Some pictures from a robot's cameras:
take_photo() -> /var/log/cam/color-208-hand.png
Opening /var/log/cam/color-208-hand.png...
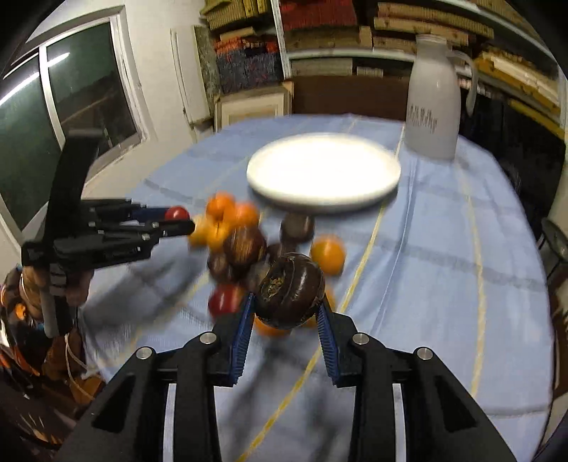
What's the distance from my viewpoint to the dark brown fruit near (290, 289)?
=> Approximately 4.0 inches
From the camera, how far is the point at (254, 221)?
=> Approximately 10.7 inches
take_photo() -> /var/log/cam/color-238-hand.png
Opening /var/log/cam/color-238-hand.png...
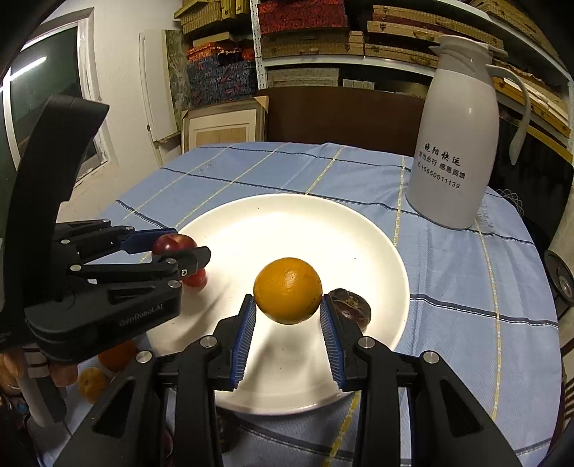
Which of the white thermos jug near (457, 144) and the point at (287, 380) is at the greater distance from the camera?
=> The white thermos jug near (457, 144)
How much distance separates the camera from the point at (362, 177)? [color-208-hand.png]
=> Approximately 13.4 inches
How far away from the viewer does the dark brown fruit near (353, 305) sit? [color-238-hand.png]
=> Approximately 6.4 inches
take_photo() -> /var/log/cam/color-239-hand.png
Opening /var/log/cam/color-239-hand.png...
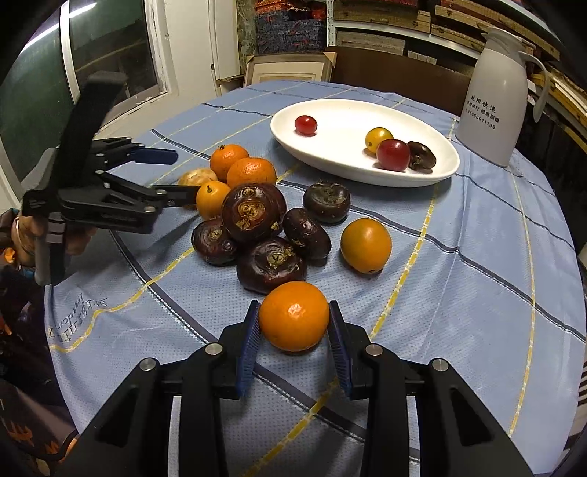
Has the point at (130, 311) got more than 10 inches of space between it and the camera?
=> No
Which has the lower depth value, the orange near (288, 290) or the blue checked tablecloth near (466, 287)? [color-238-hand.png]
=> The orange
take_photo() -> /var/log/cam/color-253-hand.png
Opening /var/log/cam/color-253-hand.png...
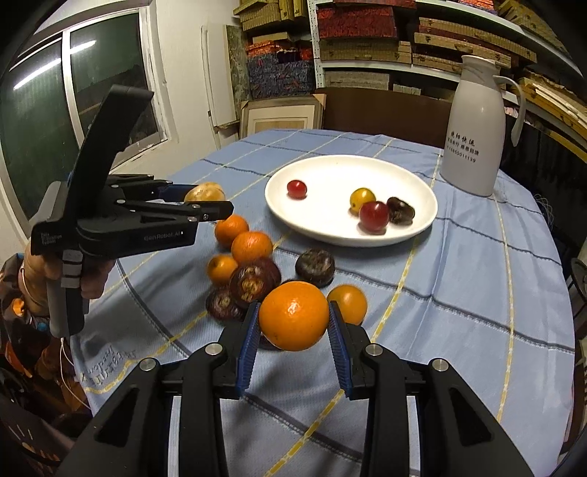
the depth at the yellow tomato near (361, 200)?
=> Approximately 11.1 inches
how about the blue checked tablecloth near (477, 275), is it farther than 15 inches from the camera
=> No
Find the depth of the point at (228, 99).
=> Approximately 51.7 inches
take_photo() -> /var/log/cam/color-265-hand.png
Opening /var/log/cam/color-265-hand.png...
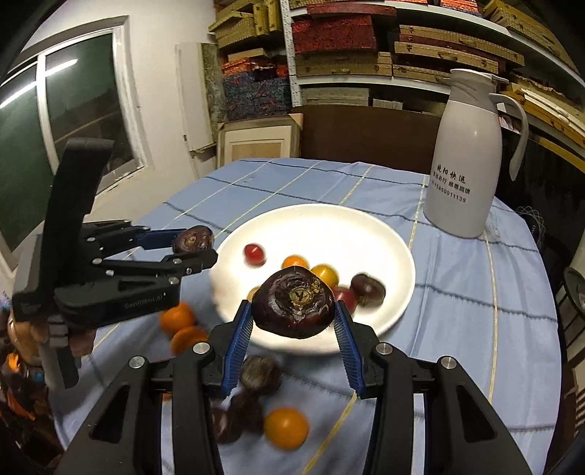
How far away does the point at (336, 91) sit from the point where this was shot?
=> Approximately 38.9 inches
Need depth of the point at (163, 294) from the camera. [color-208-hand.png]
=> Approximately 9.0 inches
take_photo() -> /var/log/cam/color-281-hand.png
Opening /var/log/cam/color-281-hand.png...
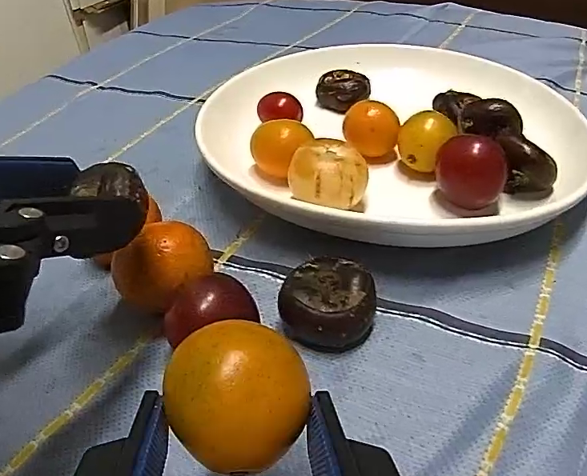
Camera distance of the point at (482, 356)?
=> Approximately 7.4 inches
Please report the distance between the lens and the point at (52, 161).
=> Approximately 6.9 inches
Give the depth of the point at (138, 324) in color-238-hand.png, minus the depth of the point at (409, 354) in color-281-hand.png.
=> -4.6 inches
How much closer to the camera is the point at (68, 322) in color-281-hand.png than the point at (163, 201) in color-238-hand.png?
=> 6.4 inches
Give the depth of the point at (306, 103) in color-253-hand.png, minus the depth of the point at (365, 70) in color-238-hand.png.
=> 14.2 inches
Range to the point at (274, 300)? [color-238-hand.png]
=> Approximately 4.1 inches
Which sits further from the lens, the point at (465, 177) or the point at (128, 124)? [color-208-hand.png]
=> The point at (128, 124)
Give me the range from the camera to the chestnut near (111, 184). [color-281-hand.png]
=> Approximately 6.8 inches
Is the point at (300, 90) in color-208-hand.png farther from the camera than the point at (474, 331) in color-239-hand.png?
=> Yes
